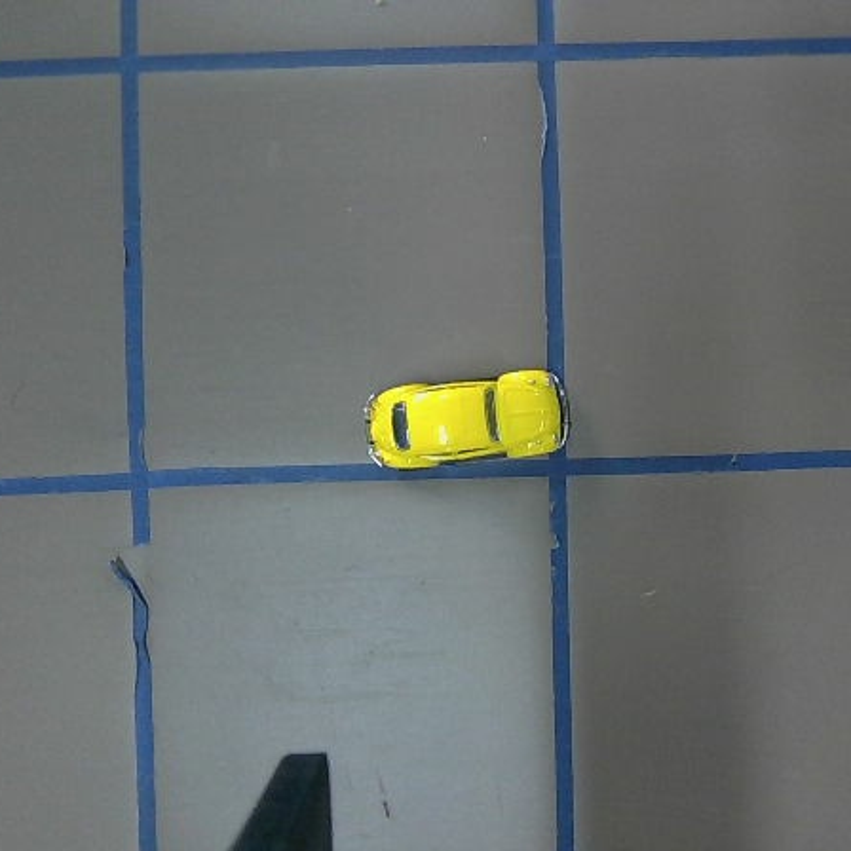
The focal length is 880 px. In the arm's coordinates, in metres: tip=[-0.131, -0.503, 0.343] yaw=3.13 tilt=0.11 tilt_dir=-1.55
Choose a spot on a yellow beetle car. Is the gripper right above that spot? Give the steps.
Yellow beetle car: pixel (468, 422)
Where the gripper would land: (549, 560)
Gap right in the picture ~ -0.043 m
Gap up in the picture ~ 0.079 m
Picture right, in the arm's axes = (cos(yaw), sin(yaw)) = (cos(3.13), sin(3.13)) = (-1.000, 0.012)
Picture up, in the arm's axes = (-sin(yaw), cos(yaw)) = (-0.012, -1.000)
Move = gap right * picture right + gap up * picture up = -0.043 * (-1.000, 0.012) + 0.079 * (-0.012, -1.000) = (0.042, -0.080) m
Goal = tip + move = (-0.131, -0.503) + (0.042, -0.080) = (-0.089, -0.583) m
Distance to move = sqrt(0.042**2 + (-0.080)**2) = 0.090 m
Lined up (within 0.02 m)? 0.090 >= 0.02, so no
